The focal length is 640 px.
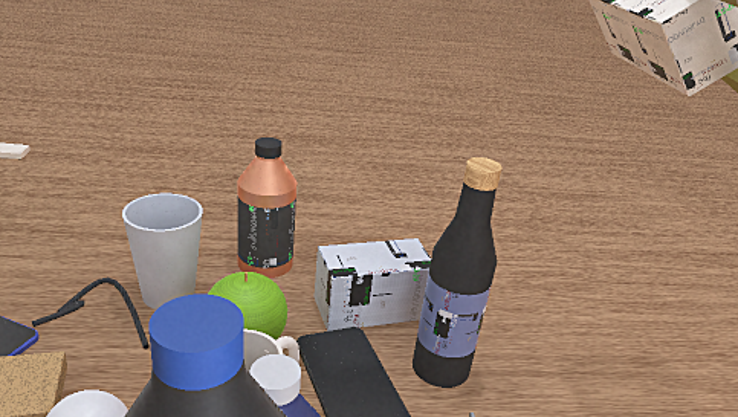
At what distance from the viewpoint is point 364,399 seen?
59.2 centimetres

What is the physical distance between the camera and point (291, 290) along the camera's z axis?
741 millimetres

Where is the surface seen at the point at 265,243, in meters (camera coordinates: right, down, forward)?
(-0.120, 0.041, 0.733)

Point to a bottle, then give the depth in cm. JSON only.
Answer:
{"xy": [266, 213], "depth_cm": 71.4}

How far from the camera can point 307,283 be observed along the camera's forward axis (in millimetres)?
757

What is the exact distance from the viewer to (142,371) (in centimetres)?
60.5

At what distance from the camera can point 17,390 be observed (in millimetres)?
543

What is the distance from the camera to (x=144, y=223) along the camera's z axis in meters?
0.688

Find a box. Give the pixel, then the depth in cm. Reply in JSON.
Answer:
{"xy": [671, 19], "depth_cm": 43.5}

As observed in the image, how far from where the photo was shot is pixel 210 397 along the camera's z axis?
0.673ft

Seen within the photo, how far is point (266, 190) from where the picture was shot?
0.703m
